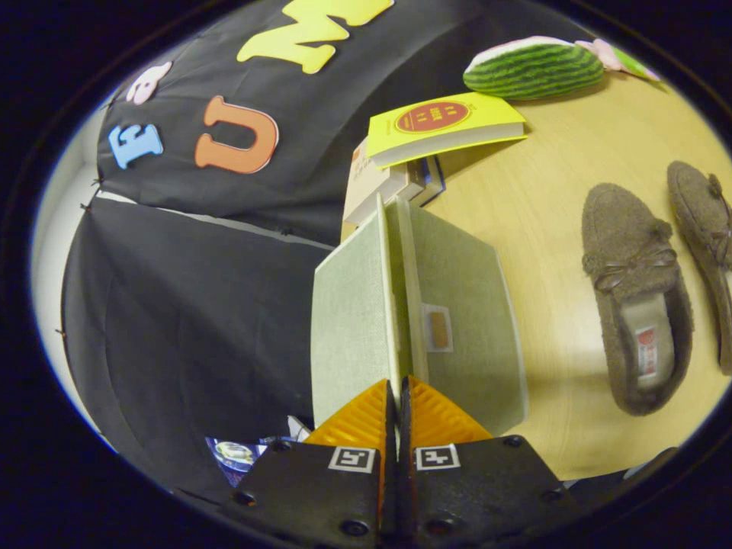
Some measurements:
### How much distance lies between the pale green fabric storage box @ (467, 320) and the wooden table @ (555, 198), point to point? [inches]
8.9 in or so.

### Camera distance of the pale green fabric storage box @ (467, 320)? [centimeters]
The depth is 20.7 cm.

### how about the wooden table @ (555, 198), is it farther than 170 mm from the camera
yes

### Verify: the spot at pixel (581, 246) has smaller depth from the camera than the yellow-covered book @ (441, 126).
yes

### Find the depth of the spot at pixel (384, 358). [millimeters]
It's about 155 mm away.

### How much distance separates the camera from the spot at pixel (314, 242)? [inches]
It's about 46.1 in away.

